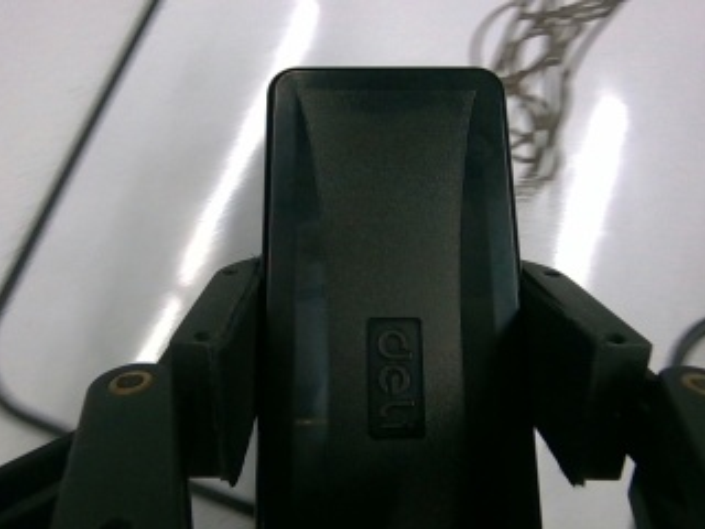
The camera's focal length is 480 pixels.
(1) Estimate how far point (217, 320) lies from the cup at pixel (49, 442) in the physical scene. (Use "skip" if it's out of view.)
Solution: skip
(2) Can you see the black block-shaped eraser?
Solution: Yes.
